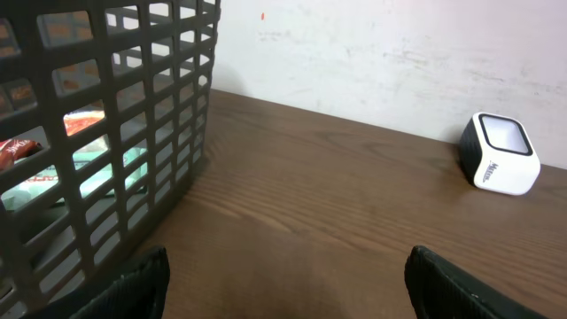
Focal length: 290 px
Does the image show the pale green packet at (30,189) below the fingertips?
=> no
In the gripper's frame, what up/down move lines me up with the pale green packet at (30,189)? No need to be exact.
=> down 6 centimeters
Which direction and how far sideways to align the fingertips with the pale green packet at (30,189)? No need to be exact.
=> left 23 centimeters
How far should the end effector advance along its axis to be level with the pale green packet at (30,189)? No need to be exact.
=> 15 centimeters
